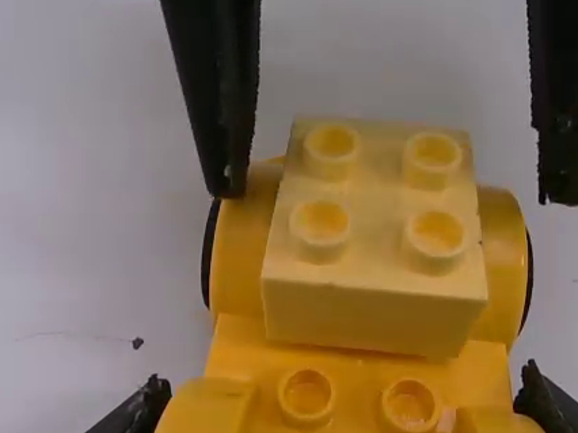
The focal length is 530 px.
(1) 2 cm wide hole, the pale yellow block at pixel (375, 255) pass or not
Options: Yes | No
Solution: No
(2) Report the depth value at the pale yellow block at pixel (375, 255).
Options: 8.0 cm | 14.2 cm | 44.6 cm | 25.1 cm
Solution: 8.0 cm
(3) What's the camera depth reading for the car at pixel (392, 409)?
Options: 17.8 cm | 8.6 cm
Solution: 8.6 cm
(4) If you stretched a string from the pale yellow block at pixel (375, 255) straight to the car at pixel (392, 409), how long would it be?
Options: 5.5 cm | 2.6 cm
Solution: 2.6 cm
